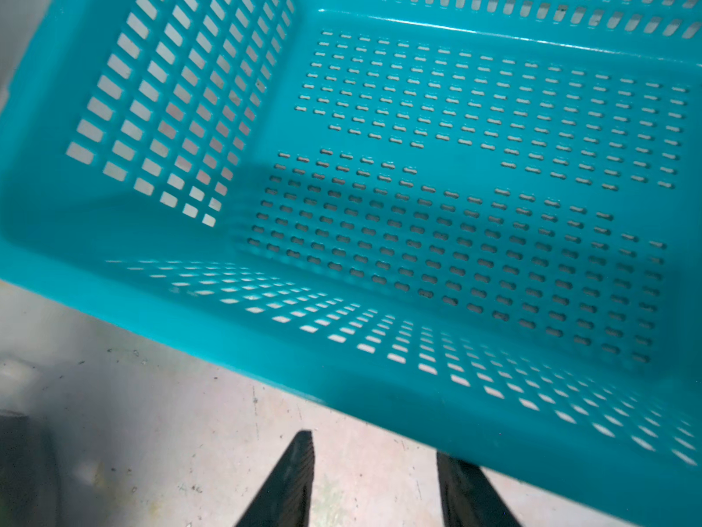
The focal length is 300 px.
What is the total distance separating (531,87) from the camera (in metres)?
0.18

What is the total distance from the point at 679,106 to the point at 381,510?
28.2 cm

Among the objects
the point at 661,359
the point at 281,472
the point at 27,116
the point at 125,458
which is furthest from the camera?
the point at 125,458

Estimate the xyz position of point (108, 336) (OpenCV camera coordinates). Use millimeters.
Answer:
(-171, 49, 221)

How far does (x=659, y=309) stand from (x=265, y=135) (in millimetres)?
254

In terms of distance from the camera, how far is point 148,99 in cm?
15.1

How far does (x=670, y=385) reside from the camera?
0.446ft

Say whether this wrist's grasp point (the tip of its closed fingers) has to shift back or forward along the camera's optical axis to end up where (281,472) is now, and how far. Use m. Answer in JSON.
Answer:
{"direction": "back", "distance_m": 0.017}

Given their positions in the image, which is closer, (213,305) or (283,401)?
(213,305)

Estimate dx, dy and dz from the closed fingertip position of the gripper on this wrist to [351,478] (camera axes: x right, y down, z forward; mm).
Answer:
(-5, 64, 78)

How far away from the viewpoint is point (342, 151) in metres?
0.20

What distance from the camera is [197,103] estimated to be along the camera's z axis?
173 mm

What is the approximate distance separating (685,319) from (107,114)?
0.29 m

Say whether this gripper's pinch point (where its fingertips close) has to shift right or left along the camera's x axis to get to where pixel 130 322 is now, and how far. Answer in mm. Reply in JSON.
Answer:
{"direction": "left", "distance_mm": 69}

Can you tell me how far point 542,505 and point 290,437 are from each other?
0.14m

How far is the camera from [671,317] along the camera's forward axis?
0.14m

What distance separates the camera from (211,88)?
7.06 inches

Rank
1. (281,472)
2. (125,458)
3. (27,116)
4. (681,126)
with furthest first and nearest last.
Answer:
(125,458), (681,126), (27,116), (281,472)

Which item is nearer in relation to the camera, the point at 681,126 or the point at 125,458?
the point at 681,126

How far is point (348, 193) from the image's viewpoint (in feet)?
0.64

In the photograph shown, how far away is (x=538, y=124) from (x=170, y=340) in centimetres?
21.7

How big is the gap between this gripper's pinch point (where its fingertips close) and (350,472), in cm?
10.0

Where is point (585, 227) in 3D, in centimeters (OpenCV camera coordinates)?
(13.5, -2.0, 16.3)

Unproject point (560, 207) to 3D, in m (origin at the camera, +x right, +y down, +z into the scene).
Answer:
(0.124, -0.031, 0.168)

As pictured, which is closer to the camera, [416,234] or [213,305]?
[213,305]

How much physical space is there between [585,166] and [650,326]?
0.296ft

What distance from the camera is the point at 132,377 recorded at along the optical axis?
0.21 metres
